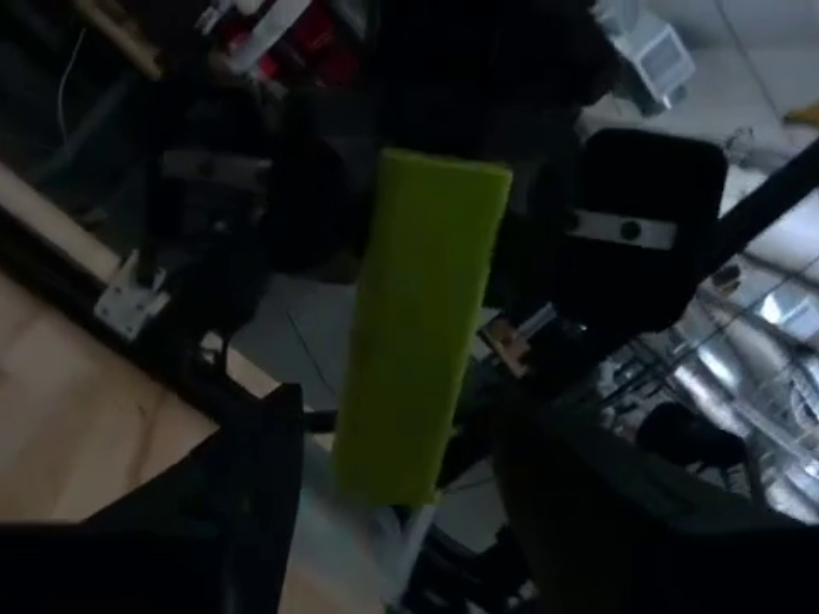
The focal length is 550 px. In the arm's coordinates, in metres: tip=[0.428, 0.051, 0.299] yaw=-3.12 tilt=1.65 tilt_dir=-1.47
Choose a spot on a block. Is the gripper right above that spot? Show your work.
Block: pixel (418, 324)
Where the gripper would land: (396, 408)
Gap right in the picture ≈ -0.008 m, after correcting for the viewing angle (in raw pixels, the point is right of the landing spot)
Gap up in the picture ≈ 0.004 m
Picture right, in the arm's axes = (cos(yaw), sin(yaw)) = (cos(-3.12), sin(-3.12)) = (-1.000, -0.022)
Picture up, in the arm's axes = (-sin(yaw), cos(yaw)) = (0.022, -1.000)
Move = gap right × picture right + gap up × picture up = -0.008 × (-1.000, -0.022) + 0.004 × (0.022, -1.000) = (0.008, -0.004) m
New position = tip + move = (0.428, 0.051) + (0.008, -0.004) = (0.436, 0.047) m
Distance to move = √(0.008² + (-0.004)²) = 0.009 m
Lined up (within 0.02 m)? 0.009 < 0.02, so yes
